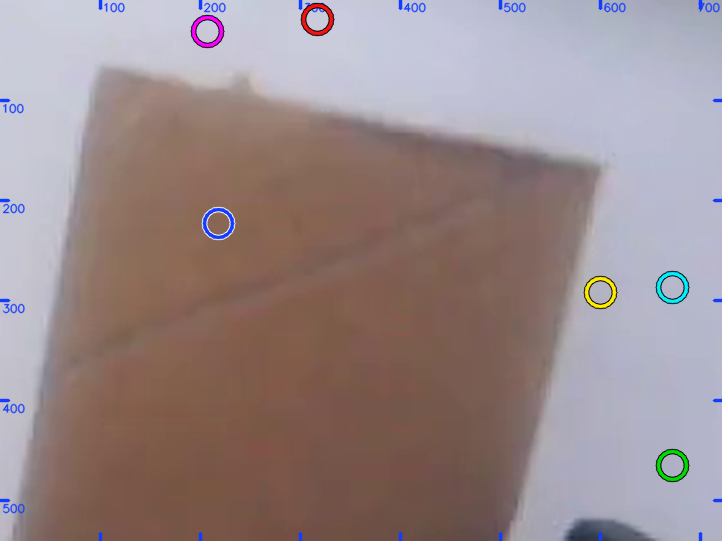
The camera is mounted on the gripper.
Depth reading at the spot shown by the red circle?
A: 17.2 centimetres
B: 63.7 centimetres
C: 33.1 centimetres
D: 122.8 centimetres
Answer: A
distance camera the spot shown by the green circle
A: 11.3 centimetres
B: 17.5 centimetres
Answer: B
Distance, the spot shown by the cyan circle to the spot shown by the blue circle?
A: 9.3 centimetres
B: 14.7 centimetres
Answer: A
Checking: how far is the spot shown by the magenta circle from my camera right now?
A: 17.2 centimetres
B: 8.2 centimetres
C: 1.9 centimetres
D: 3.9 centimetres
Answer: A
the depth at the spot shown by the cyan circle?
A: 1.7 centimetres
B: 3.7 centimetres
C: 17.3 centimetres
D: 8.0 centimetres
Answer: C
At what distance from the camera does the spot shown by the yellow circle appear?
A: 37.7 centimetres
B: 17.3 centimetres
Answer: B
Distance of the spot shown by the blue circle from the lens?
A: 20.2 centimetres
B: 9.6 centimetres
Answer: B
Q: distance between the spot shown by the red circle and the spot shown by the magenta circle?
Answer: 1.5 centimetres
